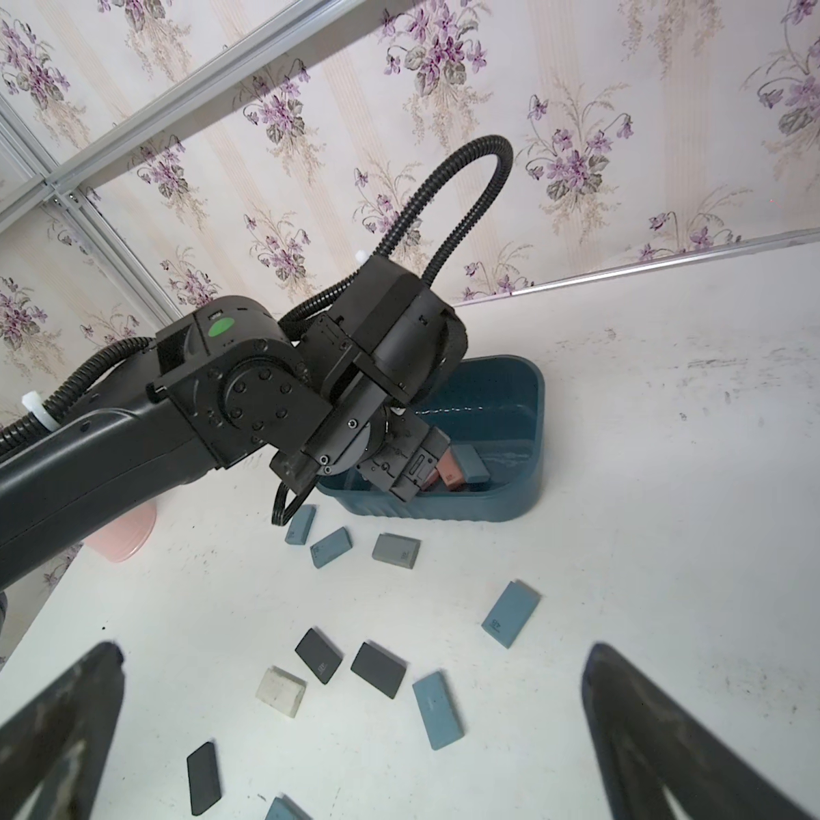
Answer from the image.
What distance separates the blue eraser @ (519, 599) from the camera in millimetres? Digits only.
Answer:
383
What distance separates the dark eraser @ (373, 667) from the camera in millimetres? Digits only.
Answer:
403
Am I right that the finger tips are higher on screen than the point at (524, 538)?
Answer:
no
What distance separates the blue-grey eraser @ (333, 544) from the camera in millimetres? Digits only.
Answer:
505
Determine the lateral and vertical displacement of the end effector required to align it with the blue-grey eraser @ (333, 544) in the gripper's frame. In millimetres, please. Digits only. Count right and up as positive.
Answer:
[-15, -263]
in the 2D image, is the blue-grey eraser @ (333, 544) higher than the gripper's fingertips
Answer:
yes
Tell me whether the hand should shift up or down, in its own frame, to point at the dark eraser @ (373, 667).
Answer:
down
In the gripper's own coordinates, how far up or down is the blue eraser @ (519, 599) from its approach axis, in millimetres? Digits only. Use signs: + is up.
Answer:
-216
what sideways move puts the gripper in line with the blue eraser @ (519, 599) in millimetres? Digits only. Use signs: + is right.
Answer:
+144
